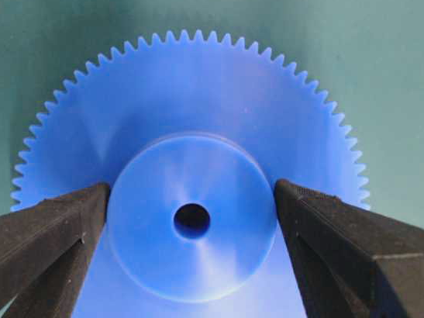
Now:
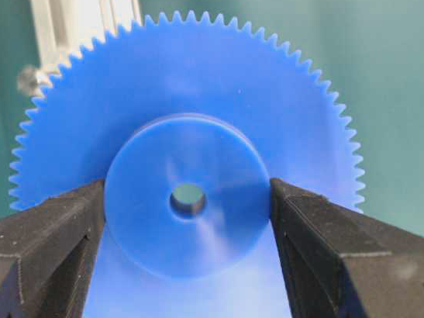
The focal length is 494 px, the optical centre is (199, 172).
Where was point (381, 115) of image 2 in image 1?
out of view
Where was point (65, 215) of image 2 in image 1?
moved
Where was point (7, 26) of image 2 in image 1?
out of view
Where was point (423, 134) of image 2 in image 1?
out of view
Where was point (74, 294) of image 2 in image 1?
moved
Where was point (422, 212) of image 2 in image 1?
[342, 35]
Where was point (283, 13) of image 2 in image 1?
out of view
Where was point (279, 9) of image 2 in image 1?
out of view
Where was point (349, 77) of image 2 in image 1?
out of view
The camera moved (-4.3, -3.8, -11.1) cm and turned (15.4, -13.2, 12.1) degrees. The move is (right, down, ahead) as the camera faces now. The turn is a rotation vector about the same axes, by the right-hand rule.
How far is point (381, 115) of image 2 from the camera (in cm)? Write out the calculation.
Same point in image 1: out of view, so can't triangulate
Depth ≈ 28.4 cm
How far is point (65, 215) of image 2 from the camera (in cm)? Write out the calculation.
Same point in image 1: it moved, so can't triangulate
Depth ≈ 12.5 cm
